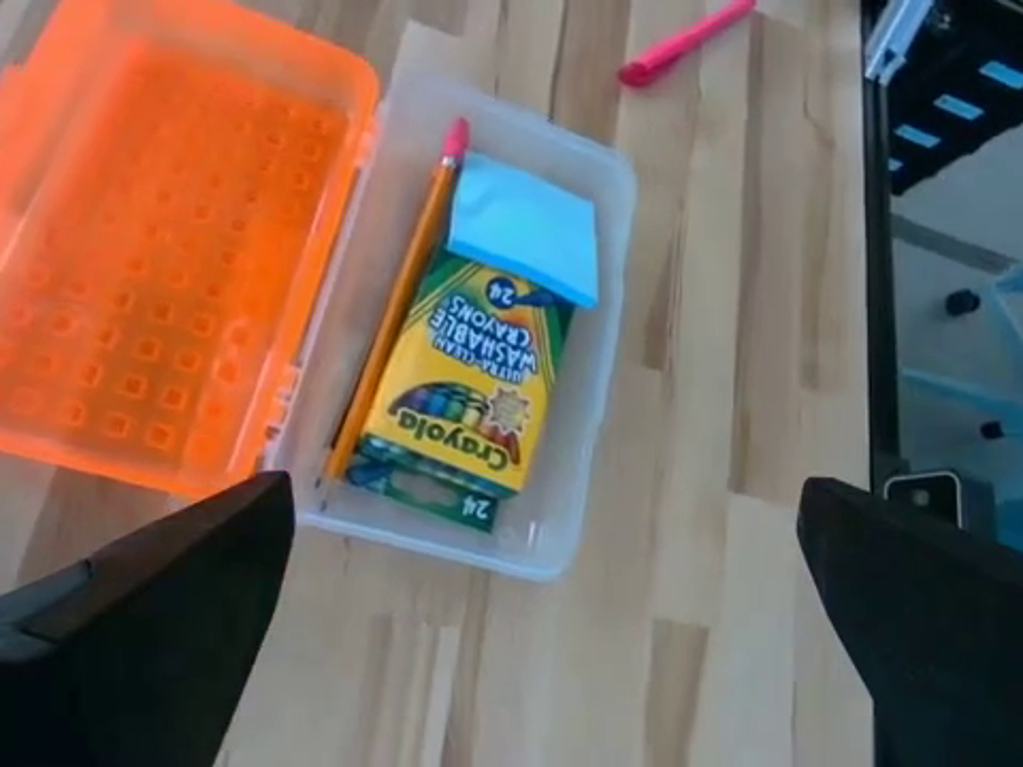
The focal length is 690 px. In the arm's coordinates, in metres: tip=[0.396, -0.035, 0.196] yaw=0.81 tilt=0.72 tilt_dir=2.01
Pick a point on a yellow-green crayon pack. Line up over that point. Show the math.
Yellow-green crayon pack: at (455, 427)
Spot straight below the gripper: (378, 575)
Gap right in the image ≈ 0.025 m
Gap up in the image ≈ 0.060 m
Image right, in the arm's axes = (cos(yaw), sin(yaw)) = (cos(0.81), sin(0.81)) = (0.689, 0.724)
Image up, in the arm's axes = (-sin(yaw), cos(yaw)) = (-0.724, 0.689)
Move = gap right × image right + gap up × image up = 0.025 × (0.689, 0.724) + 0.060 × (-0.724, 0.689) = (-0.026, 0.059) m
Goal = tip + move = (0.396, -0.035) + (-0.026, 0.059) = (0.370, 0.024) m
Distance to move = √((-0.026)² + 0.059²) = 0.064 m
Lined up before moving (within 0.02 m)? 0.064 ≥ 0.02, so no
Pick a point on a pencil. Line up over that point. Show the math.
Pencil: at (459, 137)
Spot straight below the gripper: (378, 575)
Gap right in the image ≈ 0.027 m
Gap up in the image ≈ 0.216 m
Image right, in the arm's axes = (cos(yaw), sin(yaw)) = (cos(0.81), sin(0.81)) = (0.689, 0.724)
Image up, in the arm's axes = (-sin(yaw), cos(yaw)) = (-0.724, 0.689)
Move = gap right × image right + gap up × image up = 0.027 × (0.689, 0.724) + 0.216 × (-0.724, 0.689) = (-0.138, 0.168) m
Goal = tip + move = (0.396, -0.035) + (-0.138, 0.168) = (0.258, 0.133) m
Distance to move = √((-0.138)² + 0.168²) = 0.217 m
Lined up before moving (within 0.02 m)? 0.217 ≥ 0.02, so no
